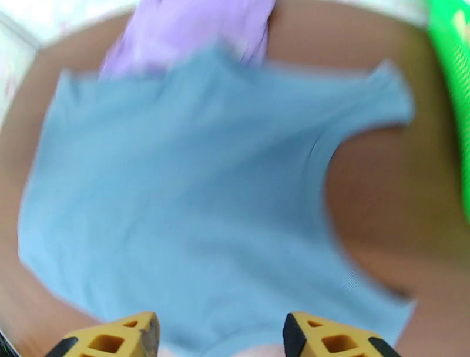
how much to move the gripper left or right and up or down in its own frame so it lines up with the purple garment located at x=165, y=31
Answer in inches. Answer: 3.0 inches left, 5.7 inches up
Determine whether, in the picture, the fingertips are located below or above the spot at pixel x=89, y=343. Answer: above
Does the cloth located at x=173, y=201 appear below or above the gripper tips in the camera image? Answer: above
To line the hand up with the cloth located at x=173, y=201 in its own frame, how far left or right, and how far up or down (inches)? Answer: 2.1 inches left, 0.9 inches down
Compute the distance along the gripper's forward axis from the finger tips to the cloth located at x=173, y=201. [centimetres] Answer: 13.8 centimetres
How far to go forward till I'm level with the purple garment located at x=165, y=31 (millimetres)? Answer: 229 millimetres
